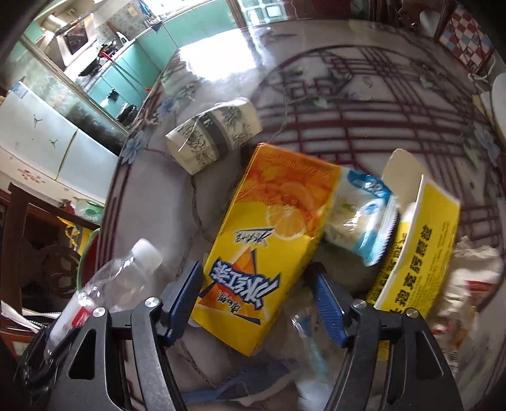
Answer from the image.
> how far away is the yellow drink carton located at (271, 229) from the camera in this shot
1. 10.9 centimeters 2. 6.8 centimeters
1. 10.9 centimeters
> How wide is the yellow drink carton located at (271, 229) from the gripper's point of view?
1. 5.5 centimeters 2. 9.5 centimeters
1. 5.5 centimeters
